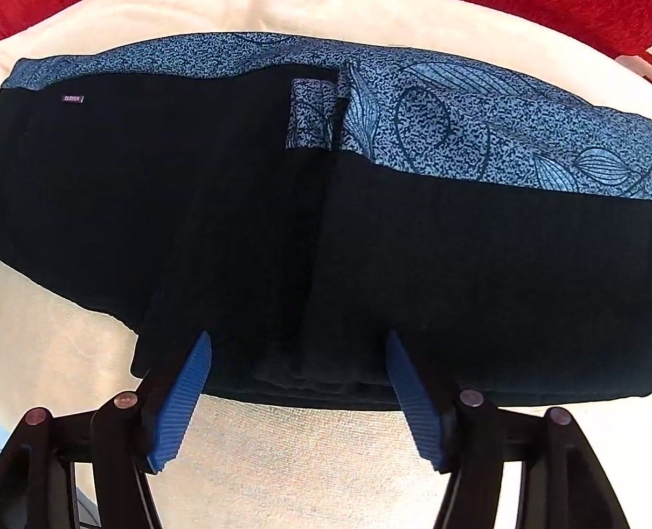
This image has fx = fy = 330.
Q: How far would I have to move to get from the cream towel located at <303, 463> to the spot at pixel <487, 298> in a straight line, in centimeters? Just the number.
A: 12.3
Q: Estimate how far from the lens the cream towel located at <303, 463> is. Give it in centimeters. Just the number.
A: 15.4
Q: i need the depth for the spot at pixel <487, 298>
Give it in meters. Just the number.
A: 0.116
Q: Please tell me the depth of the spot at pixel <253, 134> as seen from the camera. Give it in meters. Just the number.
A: 0.159
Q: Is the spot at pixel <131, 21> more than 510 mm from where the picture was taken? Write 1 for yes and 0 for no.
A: 0
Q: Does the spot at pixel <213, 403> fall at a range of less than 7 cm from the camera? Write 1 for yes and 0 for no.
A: 0
